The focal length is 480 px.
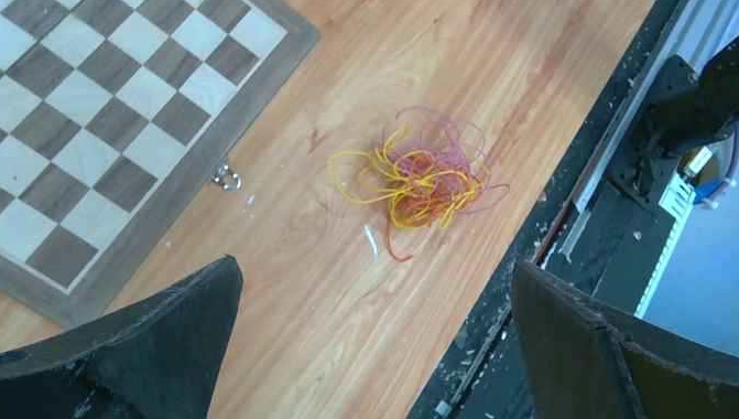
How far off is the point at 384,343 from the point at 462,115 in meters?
0.226

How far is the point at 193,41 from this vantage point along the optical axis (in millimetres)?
363

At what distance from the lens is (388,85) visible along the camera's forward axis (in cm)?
43.9

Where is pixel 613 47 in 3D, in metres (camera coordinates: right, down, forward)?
(0.281, -0.186, 0.541)

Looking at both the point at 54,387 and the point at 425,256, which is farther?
the point at 425,256

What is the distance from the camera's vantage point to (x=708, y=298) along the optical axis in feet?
1.702

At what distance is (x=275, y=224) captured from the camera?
385 mm

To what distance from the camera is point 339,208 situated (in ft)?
1.329

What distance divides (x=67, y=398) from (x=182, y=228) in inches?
12.31

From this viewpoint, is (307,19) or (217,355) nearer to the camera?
(217,355)

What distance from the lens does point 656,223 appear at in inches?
20.03

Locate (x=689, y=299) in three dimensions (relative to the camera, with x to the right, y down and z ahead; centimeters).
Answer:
(35.1, 9.8, 50.9)

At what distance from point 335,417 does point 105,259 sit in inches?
8.16

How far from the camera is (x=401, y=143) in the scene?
0.434 meters

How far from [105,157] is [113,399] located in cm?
29.7

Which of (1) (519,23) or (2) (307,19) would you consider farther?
(1) (519,23)

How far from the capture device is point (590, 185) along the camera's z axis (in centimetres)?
49.5

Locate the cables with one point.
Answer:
(420,179)
